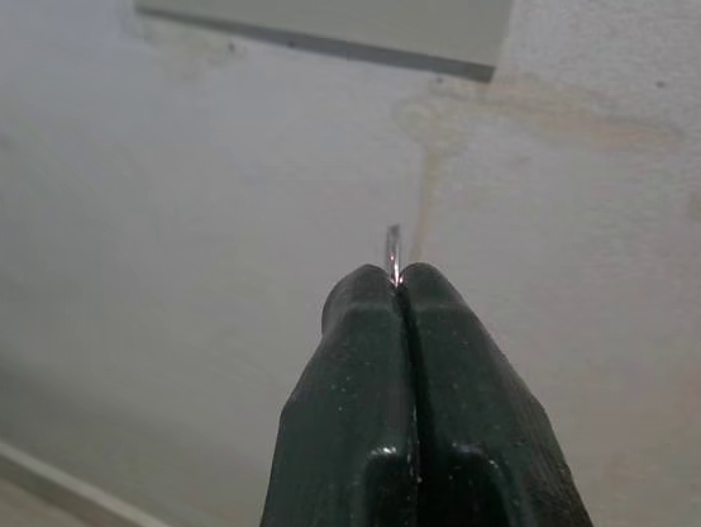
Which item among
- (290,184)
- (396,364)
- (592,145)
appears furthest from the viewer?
(290,184)

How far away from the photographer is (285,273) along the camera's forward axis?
45.8 cm

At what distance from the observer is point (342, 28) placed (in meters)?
0.346

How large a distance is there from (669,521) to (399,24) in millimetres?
441

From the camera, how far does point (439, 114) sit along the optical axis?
1.151 feet

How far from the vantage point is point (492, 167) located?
35.4cm

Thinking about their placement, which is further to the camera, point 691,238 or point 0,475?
point 0,475

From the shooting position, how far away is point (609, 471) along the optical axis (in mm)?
423

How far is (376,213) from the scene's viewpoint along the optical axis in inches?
15.74

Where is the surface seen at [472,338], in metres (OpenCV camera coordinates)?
(0.017, 0.010, 0.070)

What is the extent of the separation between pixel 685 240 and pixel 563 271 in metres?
0.076

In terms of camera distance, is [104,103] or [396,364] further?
[104,103]

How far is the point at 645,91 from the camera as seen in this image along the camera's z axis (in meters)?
0.302

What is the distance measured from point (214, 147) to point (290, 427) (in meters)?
0.401

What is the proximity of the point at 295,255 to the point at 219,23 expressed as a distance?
0.628 feet

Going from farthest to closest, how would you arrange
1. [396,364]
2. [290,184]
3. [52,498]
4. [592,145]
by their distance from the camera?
[52,498] → [290,184] → [592,145] → [396,364]

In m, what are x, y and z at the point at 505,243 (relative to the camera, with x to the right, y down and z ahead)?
(0.113, -0.014, 0.373)

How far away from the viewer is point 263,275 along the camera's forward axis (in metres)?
0.469

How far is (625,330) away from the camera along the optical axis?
1.209ft

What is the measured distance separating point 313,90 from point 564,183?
18.9 cm

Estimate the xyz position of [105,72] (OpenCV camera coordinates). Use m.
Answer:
(-0.212, -0.165, 0.438)

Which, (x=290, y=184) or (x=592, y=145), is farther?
(x=290, y=184)

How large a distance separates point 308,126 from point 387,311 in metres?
0.336
